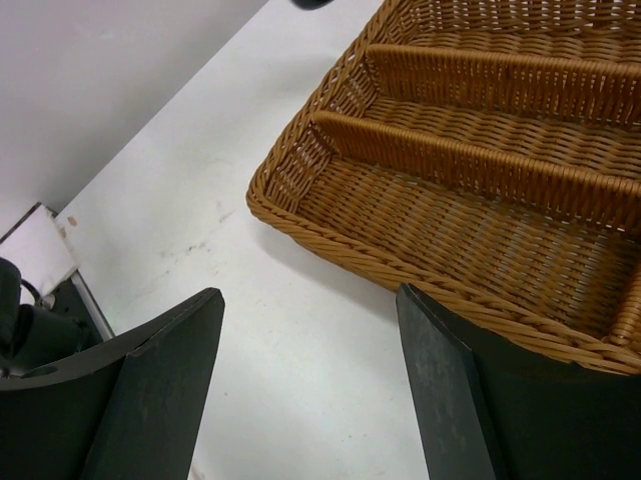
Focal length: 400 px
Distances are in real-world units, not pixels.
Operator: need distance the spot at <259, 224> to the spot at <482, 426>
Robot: Approximately 0.338 m.
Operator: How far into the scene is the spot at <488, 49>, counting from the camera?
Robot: 0.365 m.
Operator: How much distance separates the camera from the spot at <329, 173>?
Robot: The camera is 0.368 m from the spot at <329, 173>.
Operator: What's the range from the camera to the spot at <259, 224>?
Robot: Approximately 0.392 m.
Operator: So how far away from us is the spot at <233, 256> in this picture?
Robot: Looks like 0.384 m.
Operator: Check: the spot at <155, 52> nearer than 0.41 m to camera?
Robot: Nope
